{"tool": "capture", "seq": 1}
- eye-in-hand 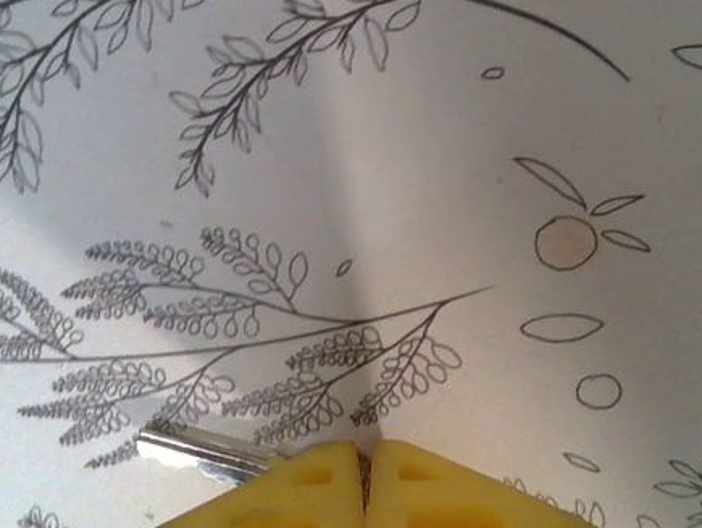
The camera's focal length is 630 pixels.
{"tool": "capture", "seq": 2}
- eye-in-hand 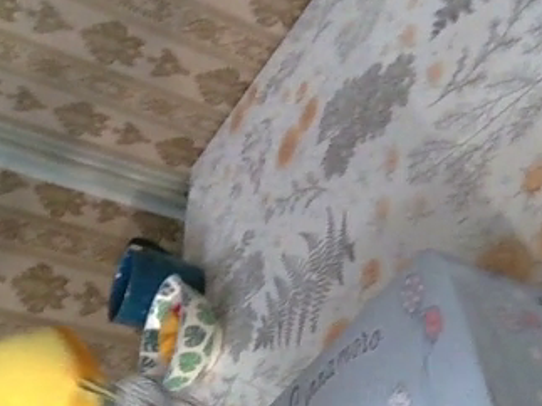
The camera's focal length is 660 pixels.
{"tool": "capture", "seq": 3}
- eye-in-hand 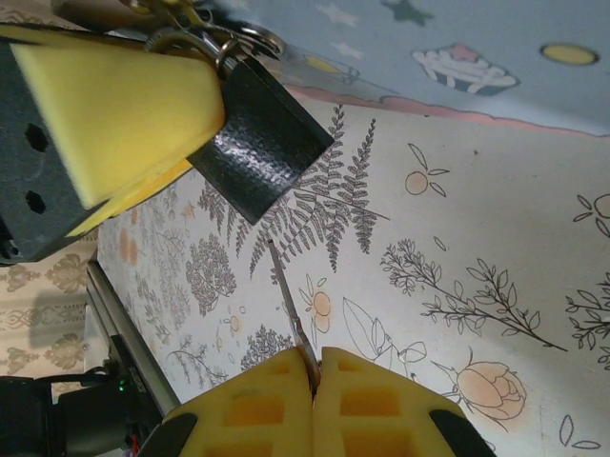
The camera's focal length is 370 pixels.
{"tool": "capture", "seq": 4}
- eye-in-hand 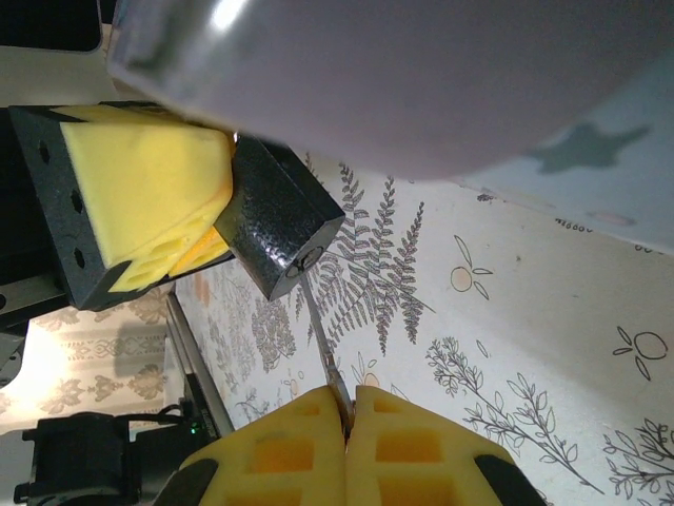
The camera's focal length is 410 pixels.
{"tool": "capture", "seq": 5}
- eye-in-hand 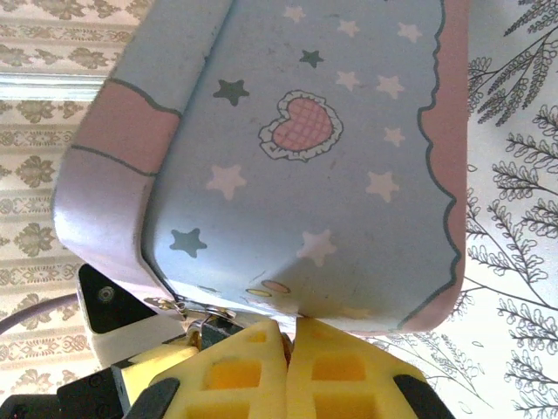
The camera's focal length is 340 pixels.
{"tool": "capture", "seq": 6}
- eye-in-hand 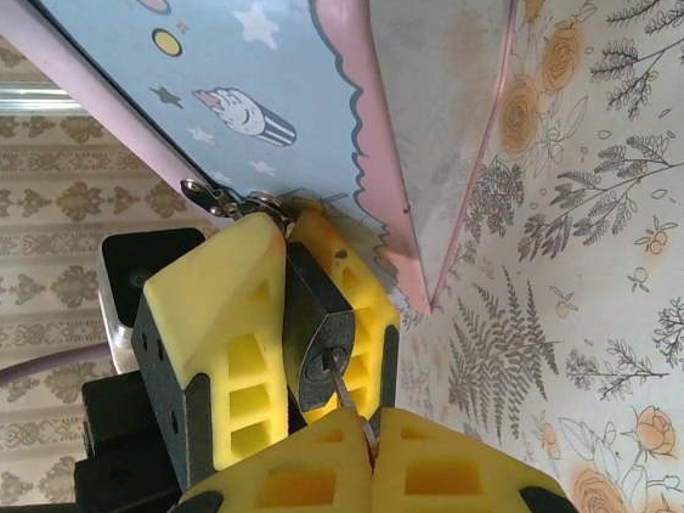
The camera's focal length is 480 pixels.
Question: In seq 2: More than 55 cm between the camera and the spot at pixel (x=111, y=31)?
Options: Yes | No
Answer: Yes

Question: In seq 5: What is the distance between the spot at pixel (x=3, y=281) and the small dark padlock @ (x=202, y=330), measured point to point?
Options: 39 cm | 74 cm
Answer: 74 cm

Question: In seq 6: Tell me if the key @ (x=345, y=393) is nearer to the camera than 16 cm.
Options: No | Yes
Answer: Yes

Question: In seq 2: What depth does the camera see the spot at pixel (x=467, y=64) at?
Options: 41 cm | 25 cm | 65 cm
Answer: 41 cm

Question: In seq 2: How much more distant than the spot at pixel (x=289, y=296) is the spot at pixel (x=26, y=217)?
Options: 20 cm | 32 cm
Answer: 32 cm

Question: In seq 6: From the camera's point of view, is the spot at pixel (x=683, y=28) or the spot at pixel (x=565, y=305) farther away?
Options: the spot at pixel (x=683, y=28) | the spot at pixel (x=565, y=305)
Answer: the spot at pixel (x=565, y=305)

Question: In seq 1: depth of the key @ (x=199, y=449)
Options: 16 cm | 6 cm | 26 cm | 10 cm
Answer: 10 cm

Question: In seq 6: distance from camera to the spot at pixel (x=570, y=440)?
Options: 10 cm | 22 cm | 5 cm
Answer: 22 cm

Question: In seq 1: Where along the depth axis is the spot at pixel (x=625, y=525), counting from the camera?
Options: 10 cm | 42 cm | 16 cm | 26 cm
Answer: 10 cm

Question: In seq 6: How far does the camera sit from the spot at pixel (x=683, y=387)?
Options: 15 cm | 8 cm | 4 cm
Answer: 15 cm

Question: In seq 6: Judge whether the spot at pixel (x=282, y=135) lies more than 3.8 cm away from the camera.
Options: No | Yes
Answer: Yes

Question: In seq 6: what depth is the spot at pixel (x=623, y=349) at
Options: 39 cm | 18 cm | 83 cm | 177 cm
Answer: 18 cm

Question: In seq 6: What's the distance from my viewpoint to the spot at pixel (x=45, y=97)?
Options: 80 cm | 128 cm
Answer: 80 cm

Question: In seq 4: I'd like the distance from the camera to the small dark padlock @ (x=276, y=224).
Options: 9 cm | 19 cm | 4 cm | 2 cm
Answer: 9 cm

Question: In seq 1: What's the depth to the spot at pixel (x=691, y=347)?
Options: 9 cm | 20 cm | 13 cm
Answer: 9 cm

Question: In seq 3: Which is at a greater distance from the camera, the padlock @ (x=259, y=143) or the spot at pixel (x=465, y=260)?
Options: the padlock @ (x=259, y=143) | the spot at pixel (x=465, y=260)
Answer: the spot at pixel (x=465, y=260)

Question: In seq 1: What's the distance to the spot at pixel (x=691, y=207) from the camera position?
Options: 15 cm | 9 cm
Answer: 9 cm

